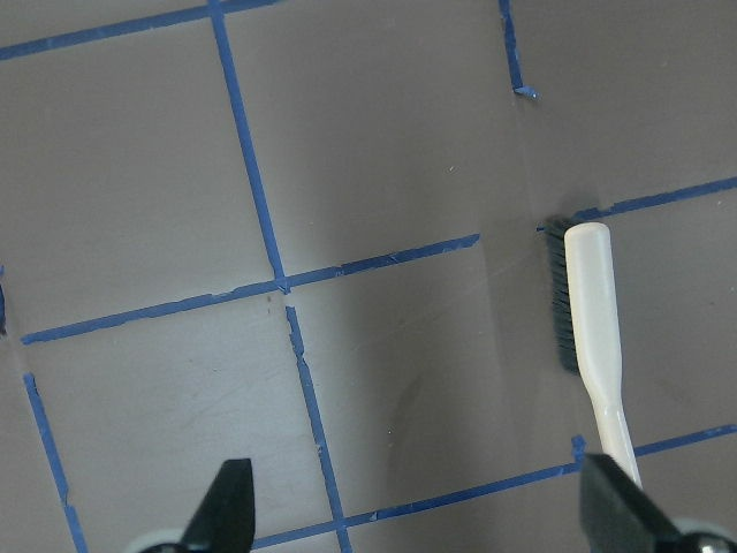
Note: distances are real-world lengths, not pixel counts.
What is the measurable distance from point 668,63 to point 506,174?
0.580 ft

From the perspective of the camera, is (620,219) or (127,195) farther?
(620,219)

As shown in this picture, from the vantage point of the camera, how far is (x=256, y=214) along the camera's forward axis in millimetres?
473

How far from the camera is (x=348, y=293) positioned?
0.487 m

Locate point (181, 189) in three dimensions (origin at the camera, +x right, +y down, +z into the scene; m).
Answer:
(-0.166, -0.078, 0.466)

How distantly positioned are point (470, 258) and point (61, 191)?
1.192ft

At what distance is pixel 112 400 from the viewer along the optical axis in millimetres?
484

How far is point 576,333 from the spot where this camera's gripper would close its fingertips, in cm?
33.6

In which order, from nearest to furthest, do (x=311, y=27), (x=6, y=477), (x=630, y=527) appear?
(x=630, y=527), (x=311, y=27), (x=6, y=477)

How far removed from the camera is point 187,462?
49.6 cm

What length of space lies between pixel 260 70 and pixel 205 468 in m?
0.362

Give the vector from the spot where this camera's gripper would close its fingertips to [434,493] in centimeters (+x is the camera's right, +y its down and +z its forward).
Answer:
(4.8, 15.0, 35.5)

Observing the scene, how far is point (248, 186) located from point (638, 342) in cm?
39.2

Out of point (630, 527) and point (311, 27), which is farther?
point (311, 27)

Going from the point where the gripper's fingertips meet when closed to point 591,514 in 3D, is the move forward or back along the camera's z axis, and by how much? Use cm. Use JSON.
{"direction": "back", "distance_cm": 2.2}

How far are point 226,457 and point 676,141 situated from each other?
50.8 centimetres

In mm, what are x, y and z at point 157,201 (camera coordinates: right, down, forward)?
(-187, -68, 466)

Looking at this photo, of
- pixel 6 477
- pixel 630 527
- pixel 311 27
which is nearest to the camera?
pixel 630 527

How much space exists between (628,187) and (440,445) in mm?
297

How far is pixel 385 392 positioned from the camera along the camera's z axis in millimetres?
500

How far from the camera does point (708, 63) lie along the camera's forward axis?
1.581 feet

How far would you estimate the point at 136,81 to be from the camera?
17.83 inches

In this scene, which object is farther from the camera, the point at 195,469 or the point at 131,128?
the point at 195,469

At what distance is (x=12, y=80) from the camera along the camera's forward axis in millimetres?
446

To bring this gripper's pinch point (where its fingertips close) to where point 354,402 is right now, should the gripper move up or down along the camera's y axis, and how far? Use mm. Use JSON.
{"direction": "down", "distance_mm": 58}

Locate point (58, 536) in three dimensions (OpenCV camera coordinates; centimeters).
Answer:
(-29.3, 24.1, 49.6)

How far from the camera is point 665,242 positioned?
500mm
